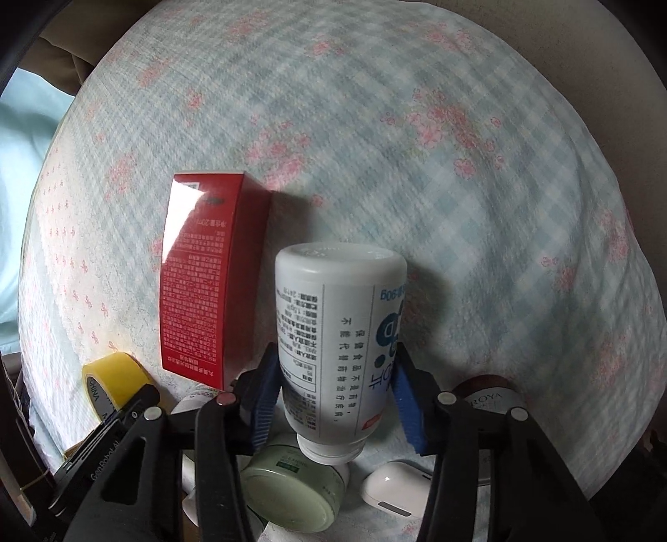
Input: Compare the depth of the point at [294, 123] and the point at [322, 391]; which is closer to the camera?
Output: point at [322, 391]
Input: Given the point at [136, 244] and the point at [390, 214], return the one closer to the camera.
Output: point at [390, 214]
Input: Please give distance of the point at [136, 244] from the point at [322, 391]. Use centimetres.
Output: 20.8
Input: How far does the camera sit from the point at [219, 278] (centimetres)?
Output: 10.9
